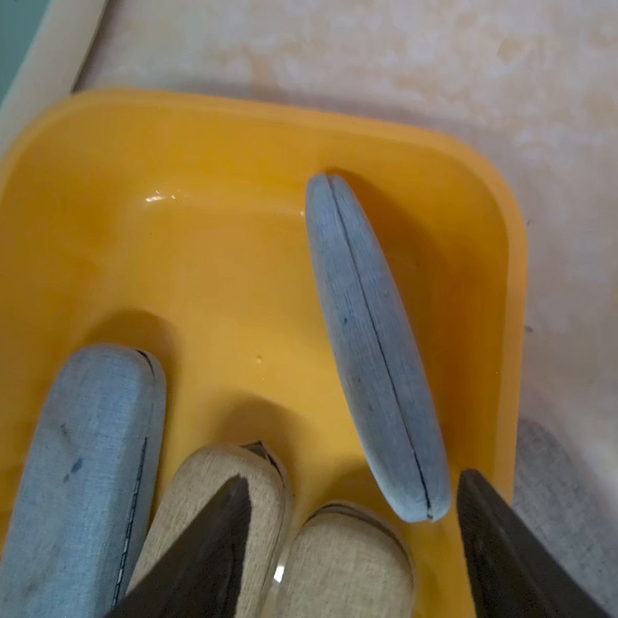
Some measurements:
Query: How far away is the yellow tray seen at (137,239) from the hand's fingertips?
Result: 21.6 cm.
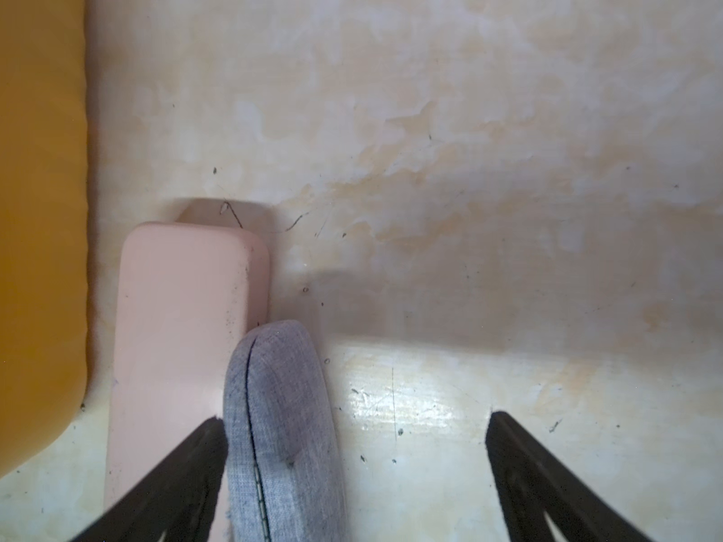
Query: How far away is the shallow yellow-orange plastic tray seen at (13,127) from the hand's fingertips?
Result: 19.4 cm.
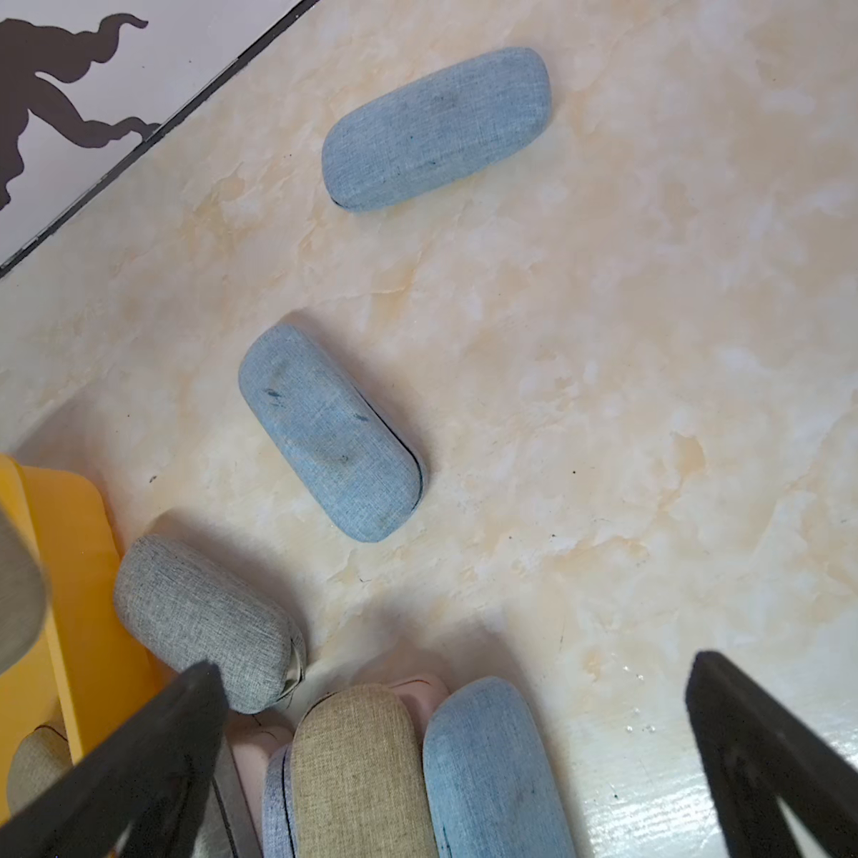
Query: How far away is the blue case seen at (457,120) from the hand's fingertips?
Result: 30.8 cm.
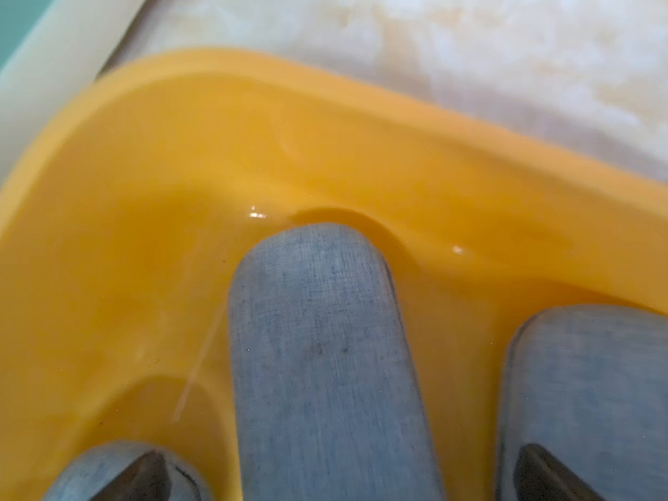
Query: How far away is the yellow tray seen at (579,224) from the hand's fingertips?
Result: 9.4 cm.
